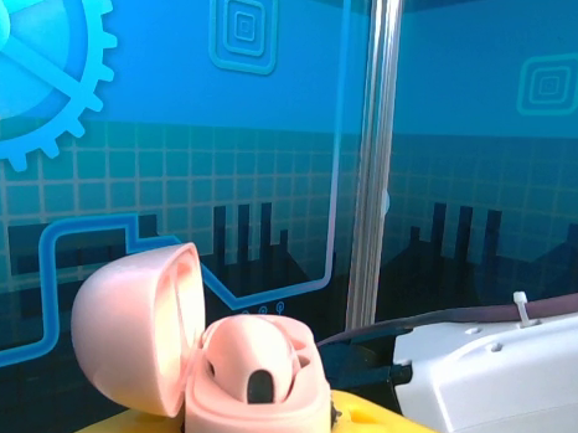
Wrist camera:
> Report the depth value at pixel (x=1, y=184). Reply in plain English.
Estimated at 46.9 cm.
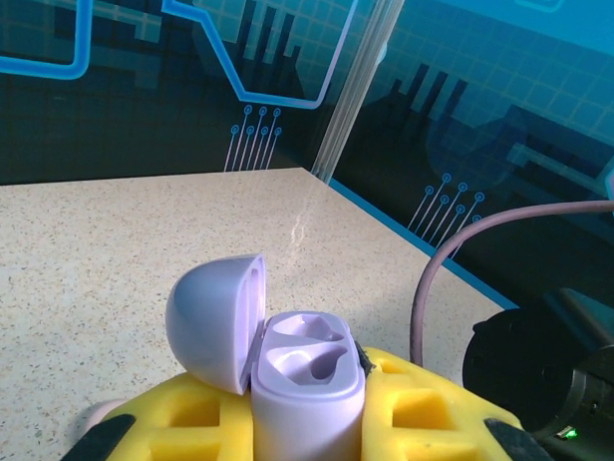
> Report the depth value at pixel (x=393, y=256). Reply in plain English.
Estimated at 69.1 cm.
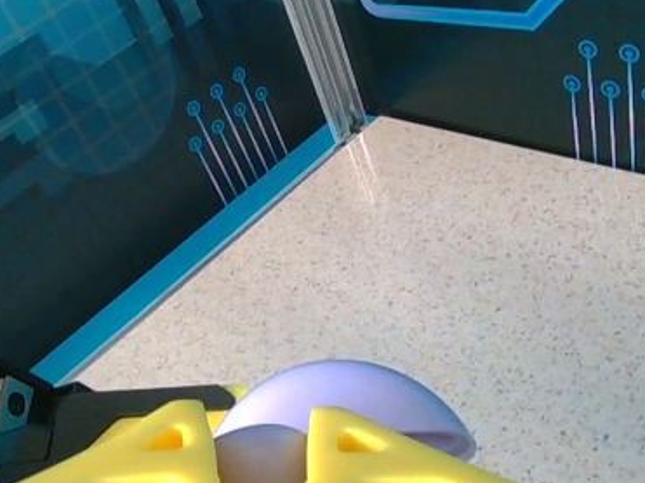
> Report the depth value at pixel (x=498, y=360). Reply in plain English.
Estimated at 56.3 cm.
